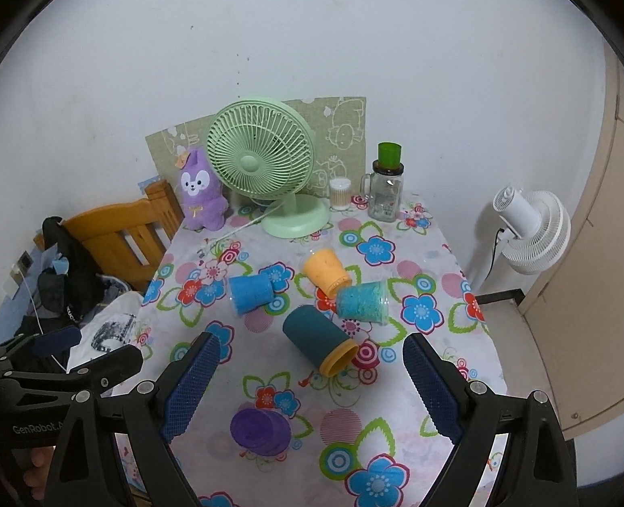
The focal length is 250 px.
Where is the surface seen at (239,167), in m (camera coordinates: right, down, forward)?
(-0.130, -0.155, 0.417)

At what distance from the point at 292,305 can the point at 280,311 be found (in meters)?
0.02

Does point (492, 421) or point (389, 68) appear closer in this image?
point (492, 421)

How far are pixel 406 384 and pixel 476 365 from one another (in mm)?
128

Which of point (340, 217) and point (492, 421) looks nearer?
point (492, 421)

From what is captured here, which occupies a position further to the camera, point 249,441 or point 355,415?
point 355,415

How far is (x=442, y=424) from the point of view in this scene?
0.06 metres

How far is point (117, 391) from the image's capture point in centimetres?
30.7

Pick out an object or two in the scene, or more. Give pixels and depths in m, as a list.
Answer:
- orange cup (327, 271): 0.420 m
- blue cup (251, 293): 0.404 m
- speckled teal cup (364, 300): 0.364 m
- purple cup (259, 431): 0.218 m

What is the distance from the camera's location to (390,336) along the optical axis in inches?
14.71

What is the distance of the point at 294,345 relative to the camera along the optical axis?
0.38 m

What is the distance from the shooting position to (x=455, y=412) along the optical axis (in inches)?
2.30

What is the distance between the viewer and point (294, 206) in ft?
1.95

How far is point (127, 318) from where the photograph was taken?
0.58 m

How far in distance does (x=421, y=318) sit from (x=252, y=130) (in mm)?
423

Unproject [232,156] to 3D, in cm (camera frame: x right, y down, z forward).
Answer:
(-14.0, -17.3, 40.1)

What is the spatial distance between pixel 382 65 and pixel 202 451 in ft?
2.73

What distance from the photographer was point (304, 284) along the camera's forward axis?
1.552ft
